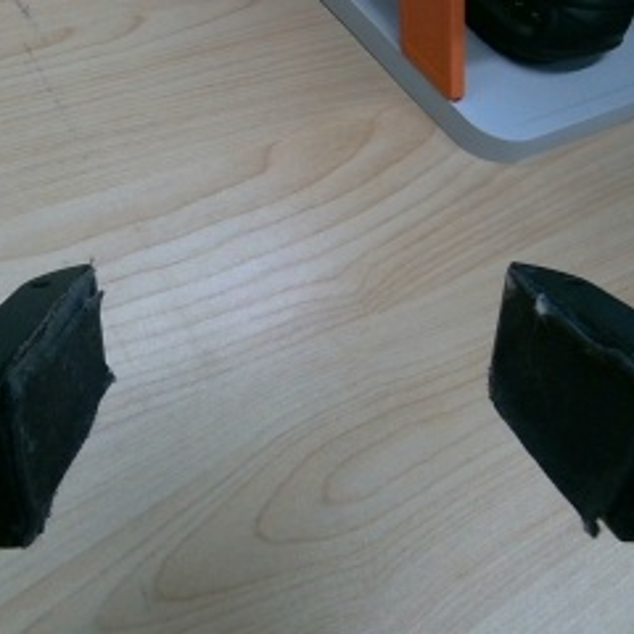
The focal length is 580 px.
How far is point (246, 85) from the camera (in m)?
0.250
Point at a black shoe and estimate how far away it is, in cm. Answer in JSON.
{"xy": [534, 30], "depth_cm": 26.0}
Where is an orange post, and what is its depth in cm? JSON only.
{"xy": [434, 30], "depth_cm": 23.6}
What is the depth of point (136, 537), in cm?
15.0
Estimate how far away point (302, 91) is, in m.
0.253
